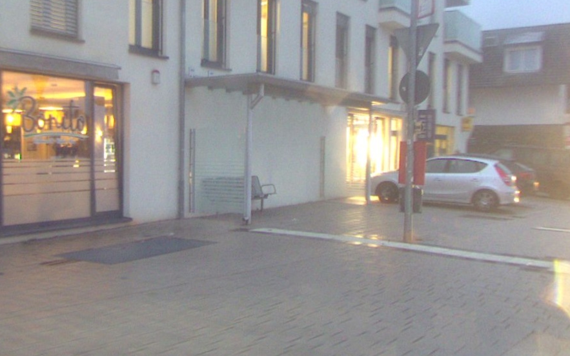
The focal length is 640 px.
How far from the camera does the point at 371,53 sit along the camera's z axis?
79.7 ft

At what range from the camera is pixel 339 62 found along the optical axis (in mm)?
21957

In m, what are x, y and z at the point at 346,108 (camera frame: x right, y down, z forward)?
(1.91, -2.19, 21.80)

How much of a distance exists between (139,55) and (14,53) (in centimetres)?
332

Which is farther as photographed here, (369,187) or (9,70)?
(369,187)

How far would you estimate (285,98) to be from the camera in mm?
18076

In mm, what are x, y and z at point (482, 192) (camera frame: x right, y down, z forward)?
(5313, 390, 19439)

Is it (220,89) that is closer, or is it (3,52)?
(3,52)

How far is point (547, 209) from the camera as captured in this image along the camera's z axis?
20.7m

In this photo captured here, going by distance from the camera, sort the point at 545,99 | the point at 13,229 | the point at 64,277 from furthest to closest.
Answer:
the point at 545,99 > the point at 13,229 > the point at 64,277

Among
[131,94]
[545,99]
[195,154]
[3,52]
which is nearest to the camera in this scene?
[3,52]

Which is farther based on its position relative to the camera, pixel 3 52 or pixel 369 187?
pixel 369 187

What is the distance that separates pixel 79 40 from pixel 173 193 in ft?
13.0

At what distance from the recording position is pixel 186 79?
13.6 metres

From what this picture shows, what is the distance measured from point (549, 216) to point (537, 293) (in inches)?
440

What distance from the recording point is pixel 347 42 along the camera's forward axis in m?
22.1

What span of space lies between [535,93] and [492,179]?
92.0ft

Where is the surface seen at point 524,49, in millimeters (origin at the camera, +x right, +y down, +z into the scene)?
(14940, -7975, 45621)

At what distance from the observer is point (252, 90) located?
13373 mm

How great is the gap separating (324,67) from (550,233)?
856 centimetres

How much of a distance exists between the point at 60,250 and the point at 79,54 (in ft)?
12.3

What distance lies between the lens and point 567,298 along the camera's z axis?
762 centimetres

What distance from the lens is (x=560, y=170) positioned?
91.5 ft
